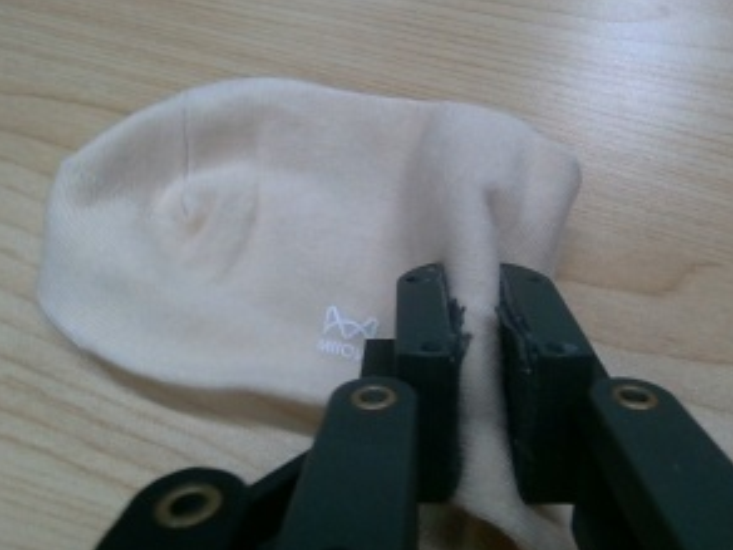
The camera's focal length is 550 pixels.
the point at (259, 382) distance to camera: 9 cm
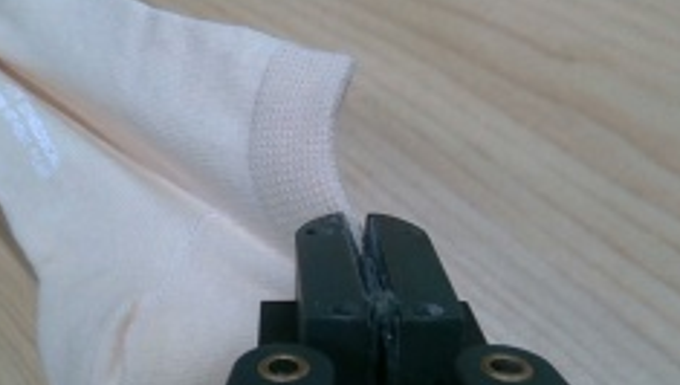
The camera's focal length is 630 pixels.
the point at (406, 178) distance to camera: 18 cm
